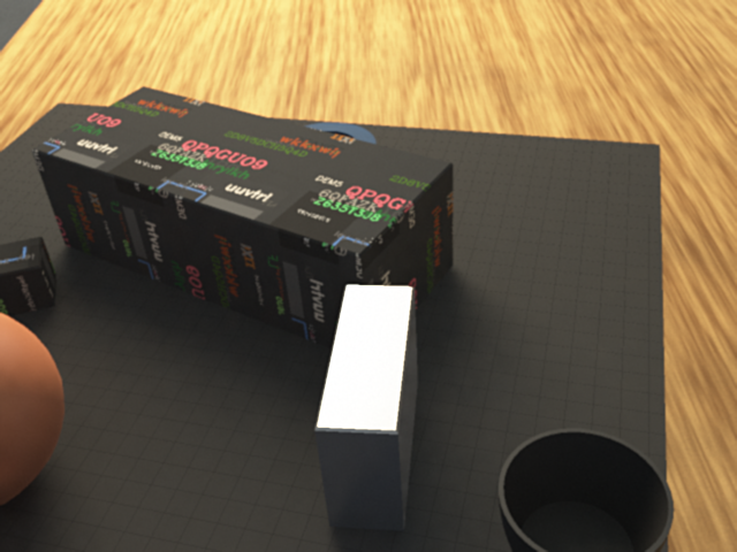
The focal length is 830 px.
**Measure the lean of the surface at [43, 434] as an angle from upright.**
about 3°

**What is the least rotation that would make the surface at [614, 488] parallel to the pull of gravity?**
about 16°

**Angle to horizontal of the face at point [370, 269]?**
about 90°

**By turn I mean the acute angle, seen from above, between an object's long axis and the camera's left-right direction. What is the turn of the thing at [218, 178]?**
about 32°

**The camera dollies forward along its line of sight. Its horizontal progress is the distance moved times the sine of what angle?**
about 52°

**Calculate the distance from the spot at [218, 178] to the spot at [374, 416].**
about 136 mm

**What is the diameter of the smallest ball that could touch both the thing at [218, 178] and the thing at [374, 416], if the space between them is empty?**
about 8 mm

